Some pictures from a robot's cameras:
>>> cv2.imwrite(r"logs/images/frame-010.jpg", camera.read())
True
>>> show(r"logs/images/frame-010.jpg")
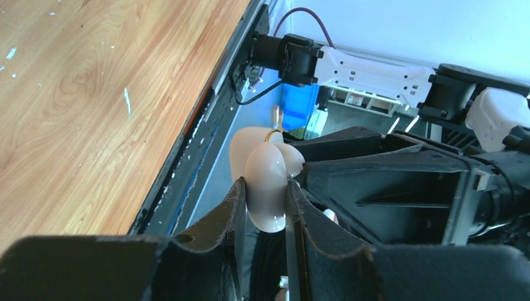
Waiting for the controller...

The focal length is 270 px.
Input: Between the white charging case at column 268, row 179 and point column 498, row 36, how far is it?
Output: 33.5 inches
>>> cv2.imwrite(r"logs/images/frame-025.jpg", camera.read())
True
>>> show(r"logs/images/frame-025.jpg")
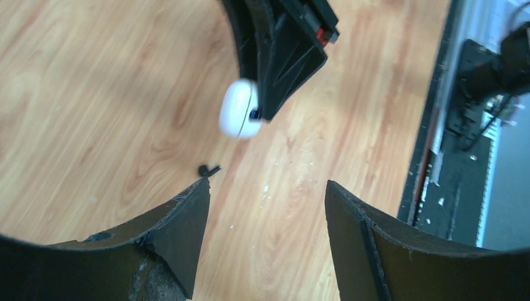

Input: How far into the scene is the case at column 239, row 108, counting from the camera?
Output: 9.3 inches
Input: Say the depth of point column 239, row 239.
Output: 14.4 inches
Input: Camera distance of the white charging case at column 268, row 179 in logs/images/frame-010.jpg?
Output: 5.2 inches
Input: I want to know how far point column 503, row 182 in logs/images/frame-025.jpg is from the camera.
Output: 19.2 inches
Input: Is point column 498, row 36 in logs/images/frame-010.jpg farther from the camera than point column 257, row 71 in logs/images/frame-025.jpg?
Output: yes
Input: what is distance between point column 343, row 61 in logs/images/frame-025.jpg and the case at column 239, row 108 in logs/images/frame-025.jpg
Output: 11.4 inches
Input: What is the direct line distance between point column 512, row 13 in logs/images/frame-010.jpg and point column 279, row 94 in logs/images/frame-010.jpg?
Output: 25.2 inches
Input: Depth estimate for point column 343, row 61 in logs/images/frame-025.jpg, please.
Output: 17.9 inches
